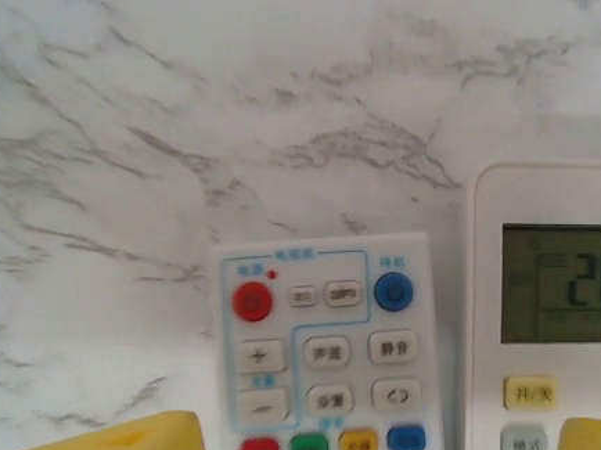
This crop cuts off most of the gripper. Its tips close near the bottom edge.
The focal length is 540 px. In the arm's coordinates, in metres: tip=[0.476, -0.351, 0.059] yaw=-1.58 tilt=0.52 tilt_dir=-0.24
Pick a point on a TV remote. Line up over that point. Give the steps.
TV remote: at (330, 416)
Where the gripper would land: (368, 411)
Error right in the image ~ -0.009 m
Error up in the image ~ 0.000 m
Image right, in the arm's axes = (cos(yaw), sin(yaw)) = (cos(-1.58), sin(-1.58)) = (-0.009, -1.000)
Image up, in the arm's axes = (-sin(yaw), cos(yaw)) = (1.000, -0.009)
Move = error right * image right + error up * image up = -0.009 * (-0.009, -1.000) + 0.000 * (1.000, -0.009) = (0.000, 0.009) m
Goal = tip + move = (0.476, -0.351) + (0.000, 0.009) = (0.476, -0.342) m
Length of the move = sqrt(0.000**2 + 0.009**2) = 0.009 m
Lined up before the move (within 0.02 m)? 0.009 < 0.02, so yes
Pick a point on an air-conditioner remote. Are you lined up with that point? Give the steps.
Air-conditioner remote: at (582, 360)
Where the gripper would land: (368, 411)
Error right in the image ~ 0.048 m
Error up in the image ~ 0.010 m
Image right, in the arm's axes = (cos(yaw), sin(yaw)) = (cos(-1.58), sin(-1.58)) = (-0.009, -1.000)
Image up, in the arm's axes = (-sin(yaw), cos(yaw)) = (1.000, -0.009)
Move = error right * image right + error up * image up = 0.048 * (-0.009, -1.000) + 0.010 * (1.000, -0.009) = (0.010, -0.048) m
Goal = tip + move = (0.476, -0.351) + (0.010, -0.048) = (0.486, -0.399) m
Length of the move = sqrt(0.010**2 + (-0.048)**2) = 0.049 m
Lined up (within 0.02 m)? 0.049 >= 0.02, so no
